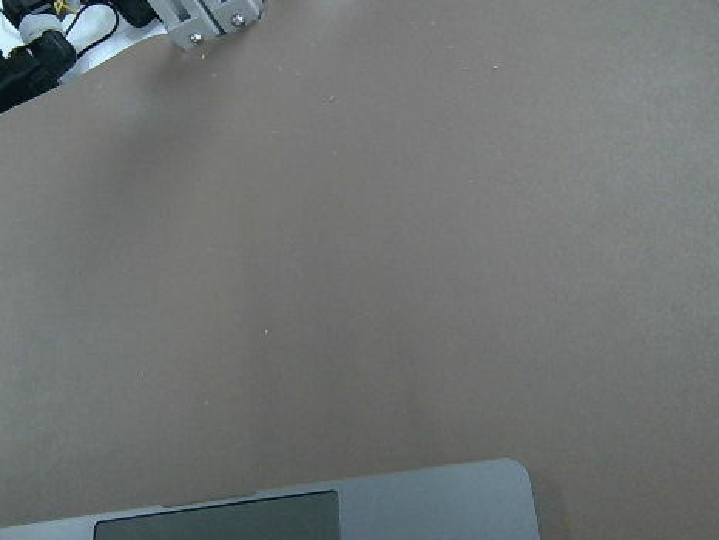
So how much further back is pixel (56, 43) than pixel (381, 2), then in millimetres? 200 mm.
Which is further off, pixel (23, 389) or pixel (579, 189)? Pixel (23, 389).
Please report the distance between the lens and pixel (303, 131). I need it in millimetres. 441 mm.
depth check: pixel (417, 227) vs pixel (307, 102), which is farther Pixel (307, 102).
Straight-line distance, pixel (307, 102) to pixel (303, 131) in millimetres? 23 mm.
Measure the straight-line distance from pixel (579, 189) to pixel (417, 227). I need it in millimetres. 81 mm.
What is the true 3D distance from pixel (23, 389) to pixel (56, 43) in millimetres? 382 mm.
